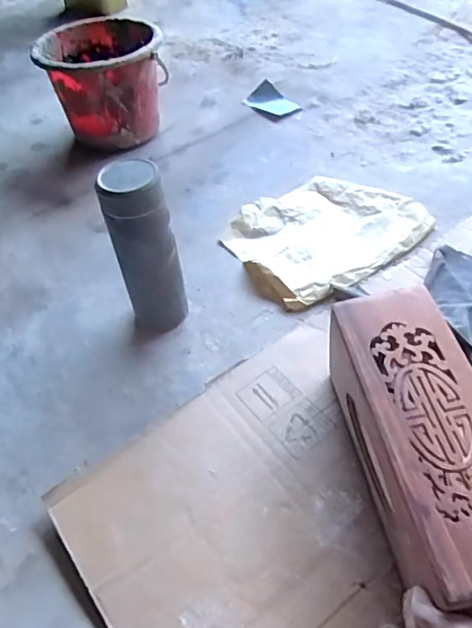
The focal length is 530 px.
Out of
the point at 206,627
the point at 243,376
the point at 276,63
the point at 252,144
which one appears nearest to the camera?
the point at 206,627

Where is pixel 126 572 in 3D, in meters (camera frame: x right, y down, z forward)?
(-0.095, 0.225, 0.472)

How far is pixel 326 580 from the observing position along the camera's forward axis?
1.519 feet

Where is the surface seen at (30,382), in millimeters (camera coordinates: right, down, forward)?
(-242, 80, 633)

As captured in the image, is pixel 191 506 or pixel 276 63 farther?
pixel 276 63

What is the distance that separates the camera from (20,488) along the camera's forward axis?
1.803 feet

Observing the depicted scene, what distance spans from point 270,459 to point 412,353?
17.9 centimetres

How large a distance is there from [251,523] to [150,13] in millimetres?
1342

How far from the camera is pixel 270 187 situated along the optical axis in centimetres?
86.2

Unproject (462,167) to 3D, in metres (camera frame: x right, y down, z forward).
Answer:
(0.370, -0.239, 0.853)

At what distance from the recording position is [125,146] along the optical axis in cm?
94.8

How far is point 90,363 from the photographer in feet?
2.129

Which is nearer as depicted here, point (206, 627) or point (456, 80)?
point (206, 627)

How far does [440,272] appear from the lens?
0.674 metres

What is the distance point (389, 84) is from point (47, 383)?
0.880m

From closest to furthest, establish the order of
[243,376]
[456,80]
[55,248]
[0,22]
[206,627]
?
1. [206,627]
2. [243,376]
3. [55,248]
4. [456,80]
5. [0,22]

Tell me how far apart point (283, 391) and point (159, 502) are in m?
0.171

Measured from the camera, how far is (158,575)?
0.470 m

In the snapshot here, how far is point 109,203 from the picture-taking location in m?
0.532

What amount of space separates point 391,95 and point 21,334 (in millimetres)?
821

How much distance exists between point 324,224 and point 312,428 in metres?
0.335

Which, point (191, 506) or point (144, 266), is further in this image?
point (144, 266)

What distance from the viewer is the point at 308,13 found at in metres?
1.352
